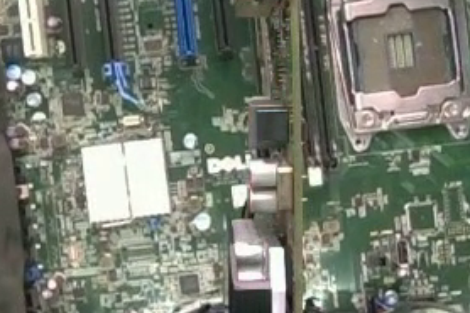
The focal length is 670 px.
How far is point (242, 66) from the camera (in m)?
0.366
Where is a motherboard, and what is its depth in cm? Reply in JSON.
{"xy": [437, 202], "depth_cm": 36.9}
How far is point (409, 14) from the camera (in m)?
0.365
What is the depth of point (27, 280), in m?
0.356
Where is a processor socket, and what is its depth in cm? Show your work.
Location: (398, 26)
Edge pixels: (331, 59), (467, 43)
Apparent span = √((467 - 331)² + (59 - 43)²) = 137 px
True span ≈ 7.6 cm
Distance = focal length × true span / apparent span = 670 × 7.6 / 137 = 37.2 cm
